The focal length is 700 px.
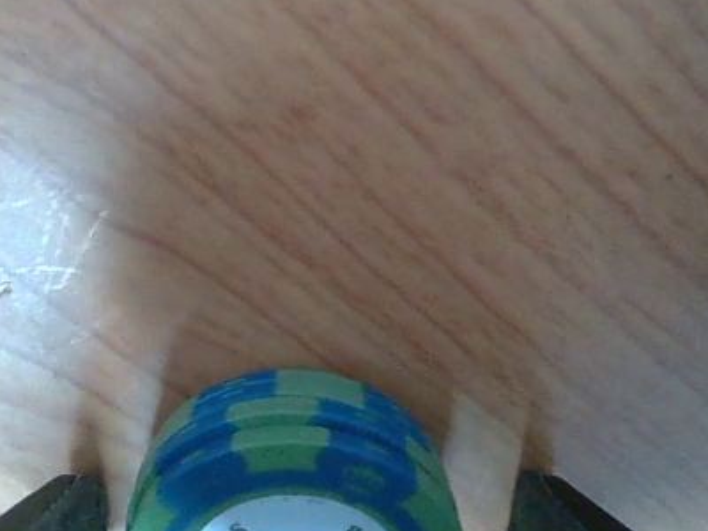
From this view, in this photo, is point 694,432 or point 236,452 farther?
point 694,432

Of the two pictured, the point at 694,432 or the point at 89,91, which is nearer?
the point at 89,91

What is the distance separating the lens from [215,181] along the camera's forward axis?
78 millimetres

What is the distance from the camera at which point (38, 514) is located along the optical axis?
7.5 centimetres

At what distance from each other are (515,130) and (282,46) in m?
0.03

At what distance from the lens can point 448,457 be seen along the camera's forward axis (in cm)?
9.3

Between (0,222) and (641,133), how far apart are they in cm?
7.3

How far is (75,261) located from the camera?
81 millimetres

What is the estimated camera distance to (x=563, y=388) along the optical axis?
9.0 cm

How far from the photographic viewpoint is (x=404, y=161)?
78 mm

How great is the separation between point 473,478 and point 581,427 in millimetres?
16

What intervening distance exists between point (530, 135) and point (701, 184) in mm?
20

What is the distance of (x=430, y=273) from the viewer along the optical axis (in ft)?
0.27

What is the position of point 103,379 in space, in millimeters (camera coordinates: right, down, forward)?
(-32, 15, 87)

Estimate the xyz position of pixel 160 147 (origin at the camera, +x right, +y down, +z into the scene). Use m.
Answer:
(-0.022, -0.013, 0.076)

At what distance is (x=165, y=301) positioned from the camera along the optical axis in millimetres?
83

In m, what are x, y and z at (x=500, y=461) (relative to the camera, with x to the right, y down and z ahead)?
(0.019, 0.026, 0.094)

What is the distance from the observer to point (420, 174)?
0.08 m

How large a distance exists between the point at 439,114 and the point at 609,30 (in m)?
0.02
